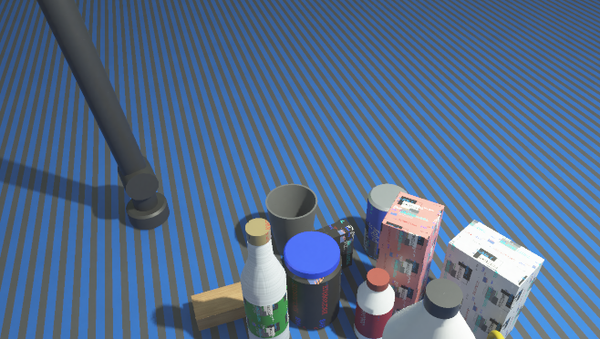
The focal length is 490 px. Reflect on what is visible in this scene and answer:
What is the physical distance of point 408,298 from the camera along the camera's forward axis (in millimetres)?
706

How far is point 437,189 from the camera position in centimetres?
97.7

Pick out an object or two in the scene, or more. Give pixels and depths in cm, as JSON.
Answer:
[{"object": "cup", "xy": [290, 207], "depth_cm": 85.7}, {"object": "bottle", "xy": [264, 291], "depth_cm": 61.8}]

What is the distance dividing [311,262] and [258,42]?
1006mm

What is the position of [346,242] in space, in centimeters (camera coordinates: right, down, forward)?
(7.3, 11.7, 78.7)

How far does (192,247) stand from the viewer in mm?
869

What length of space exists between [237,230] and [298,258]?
0.255 metres

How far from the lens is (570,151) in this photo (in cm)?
106.2

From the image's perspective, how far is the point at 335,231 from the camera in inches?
30.47

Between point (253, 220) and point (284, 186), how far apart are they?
0.797 feet

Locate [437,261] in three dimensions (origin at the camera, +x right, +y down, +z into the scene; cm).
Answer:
(23.1, 15.6, 83.4)

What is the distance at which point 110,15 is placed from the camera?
1717 mm

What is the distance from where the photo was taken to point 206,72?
54.14 inches

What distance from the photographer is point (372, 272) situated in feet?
2.174

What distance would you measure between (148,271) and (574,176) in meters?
0.841
